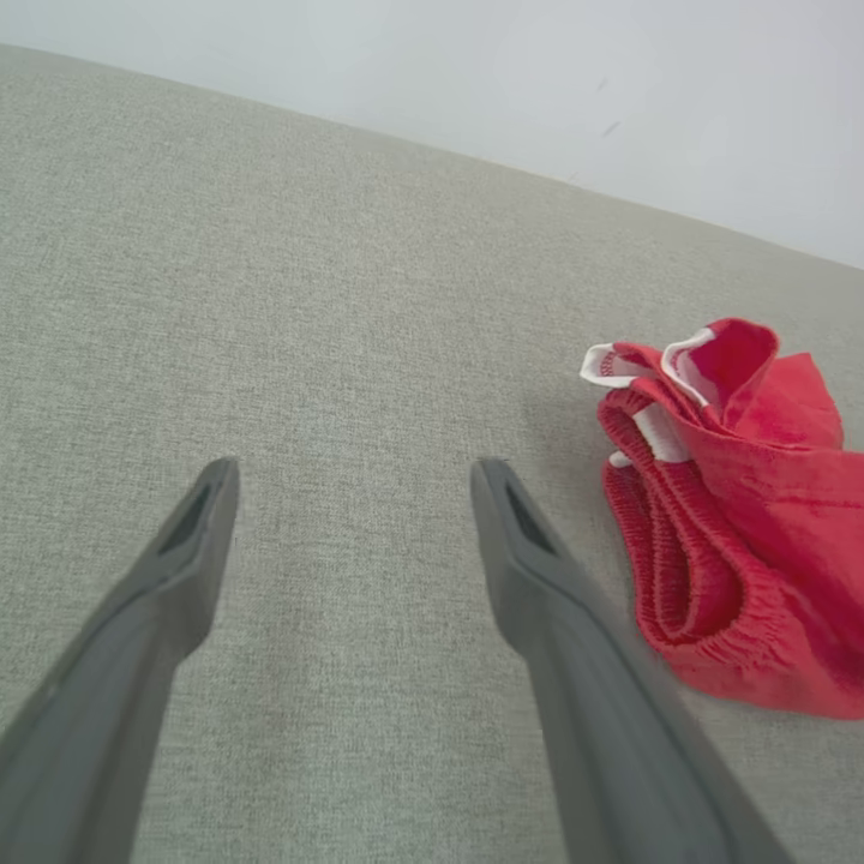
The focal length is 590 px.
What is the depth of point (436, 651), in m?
0.20
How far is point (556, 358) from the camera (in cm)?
28.5
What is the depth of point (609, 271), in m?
0.35
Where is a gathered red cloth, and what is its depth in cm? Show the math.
Location: (801, 610)
Opposite edges: (740, 319), (838, 718)
Apparent size = √((838 − 740)² + (718 − 319)²) = 411 px
True size ≈ 14.2 cm
Distance from the camera = focal length × true size / apparent size = 590 × 14.2 / 411 = 20.4 cm
